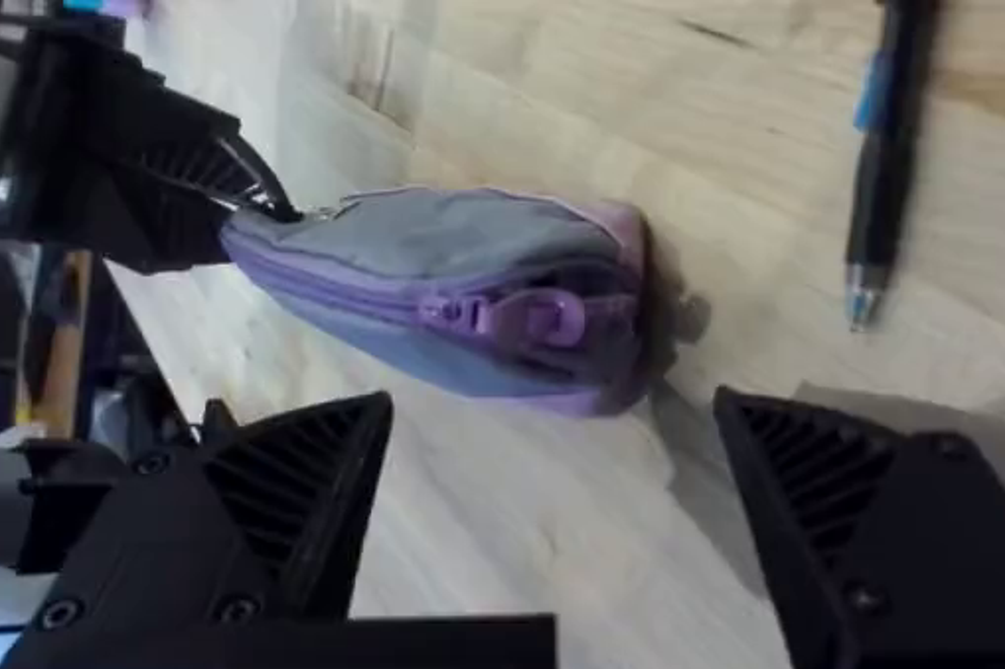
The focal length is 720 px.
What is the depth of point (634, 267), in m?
0.258
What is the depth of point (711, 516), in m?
0.254
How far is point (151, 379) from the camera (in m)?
2.602
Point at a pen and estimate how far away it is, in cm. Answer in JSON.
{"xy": [899, 77], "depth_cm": 19.8}
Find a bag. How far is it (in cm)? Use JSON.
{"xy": [472, 283], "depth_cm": 22.0}
